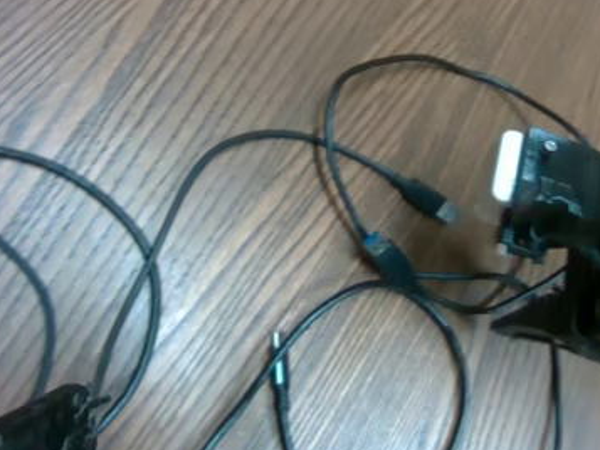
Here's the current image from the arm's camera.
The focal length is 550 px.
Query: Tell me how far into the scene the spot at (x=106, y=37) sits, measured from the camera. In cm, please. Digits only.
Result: 31.2
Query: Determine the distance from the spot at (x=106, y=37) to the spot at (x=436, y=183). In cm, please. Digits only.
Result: 21.6
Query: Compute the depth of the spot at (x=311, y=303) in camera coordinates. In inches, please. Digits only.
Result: 12.6
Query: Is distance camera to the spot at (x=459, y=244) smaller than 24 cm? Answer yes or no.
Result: no
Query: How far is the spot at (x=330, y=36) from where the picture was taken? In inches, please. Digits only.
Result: 14.1
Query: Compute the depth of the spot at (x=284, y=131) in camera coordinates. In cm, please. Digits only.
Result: 33.4
